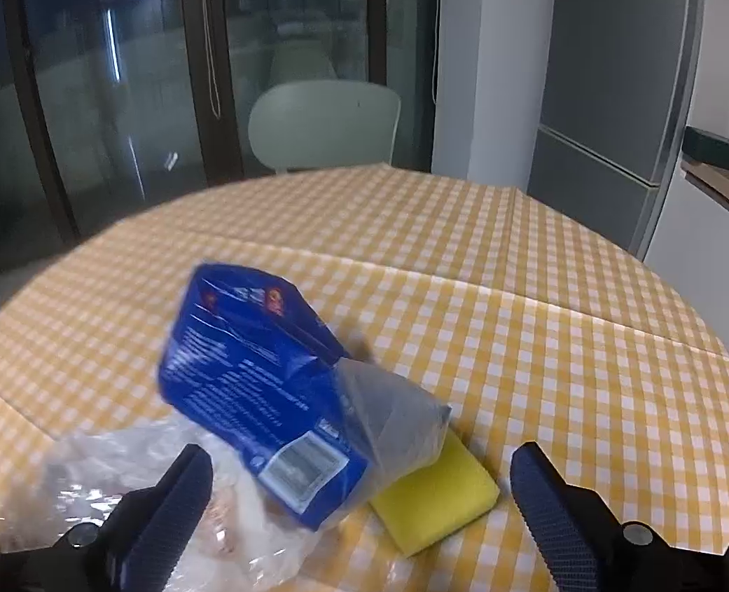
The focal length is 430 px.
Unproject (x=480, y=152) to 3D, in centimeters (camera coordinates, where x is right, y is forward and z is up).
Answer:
(42.6, 149.5, 53.6)

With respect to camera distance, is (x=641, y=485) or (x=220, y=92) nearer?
(x=641, y=485)

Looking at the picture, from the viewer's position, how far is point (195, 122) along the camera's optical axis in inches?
66.87

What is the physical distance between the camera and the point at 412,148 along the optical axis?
77.76 inches

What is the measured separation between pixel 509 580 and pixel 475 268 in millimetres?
279

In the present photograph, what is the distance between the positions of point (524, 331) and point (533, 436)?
3.99 inches

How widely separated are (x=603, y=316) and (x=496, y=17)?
130.0 cm

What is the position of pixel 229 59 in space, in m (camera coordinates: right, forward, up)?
(-0.539, 1.503, 0.970)

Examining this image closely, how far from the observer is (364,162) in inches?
42.39

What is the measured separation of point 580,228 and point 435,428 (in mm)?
405

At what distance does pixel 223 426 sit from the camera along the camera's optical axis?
17.4 centimetres

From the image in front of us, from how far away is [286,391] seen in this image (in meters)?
0.176

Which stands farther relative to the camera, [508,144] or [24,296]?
[508,144]

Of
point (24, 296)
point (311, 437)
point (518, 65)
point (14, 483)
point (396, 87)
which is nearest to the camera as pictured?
point (311, 437)

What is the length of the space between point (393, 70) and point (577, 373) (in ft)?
5.836

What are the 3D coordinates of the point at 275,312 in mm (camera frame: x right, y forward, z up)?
(-40, 192, -7)

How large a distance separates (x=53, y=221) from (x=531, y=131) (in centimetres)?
221.7

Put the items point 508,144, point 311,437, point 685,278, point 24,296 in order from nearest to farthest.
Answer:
1. point 311,437
2. point 24,296
3. point 685,278
4. point 508,144

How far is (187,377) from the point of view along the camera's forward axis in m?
0.209

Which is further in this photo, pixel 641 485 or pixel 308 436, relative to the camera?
pixel 641 485

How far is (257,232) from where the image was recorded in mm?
456

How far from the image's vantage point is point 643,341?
31.7 cm

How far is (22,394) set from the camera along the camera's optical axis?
26.8cm
